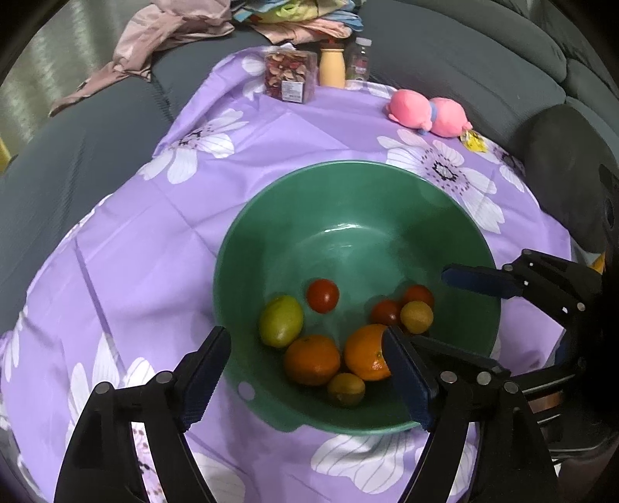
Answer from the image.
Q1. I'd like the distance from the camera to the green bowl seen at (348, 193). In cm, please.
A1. 20.9cm

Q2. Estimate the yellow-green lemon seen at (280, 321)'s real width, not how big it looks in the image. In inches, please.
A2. 1.3in

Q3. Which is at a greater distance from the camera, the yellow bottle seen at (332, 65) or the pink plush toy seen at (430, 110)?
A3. The yellow bottle

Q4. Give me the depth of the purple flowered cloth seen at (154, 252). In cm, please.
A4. 23.7cm

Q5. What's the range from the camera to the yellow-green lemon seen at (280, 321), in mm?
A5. 175mm

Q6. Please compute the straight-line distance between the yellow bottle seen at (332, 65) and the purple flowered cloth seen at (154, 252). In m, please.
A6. 0.570m

